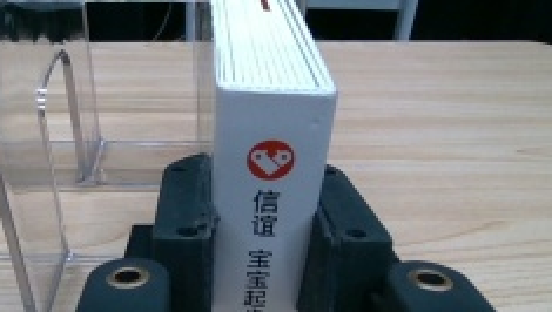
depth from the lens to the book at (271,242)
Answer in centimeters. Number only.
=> 8.2
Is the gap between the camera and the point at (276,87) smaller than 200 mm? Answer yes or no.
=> Yes
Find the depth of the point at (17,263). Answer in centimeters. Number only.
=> 14.7
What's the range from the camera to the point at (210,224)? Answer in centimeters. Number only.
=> 7.7
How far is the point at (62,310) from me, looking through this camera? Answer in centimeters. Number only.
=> 18.4
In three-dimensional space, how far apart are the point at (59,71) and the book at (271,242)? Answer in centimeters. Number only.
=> 15.6
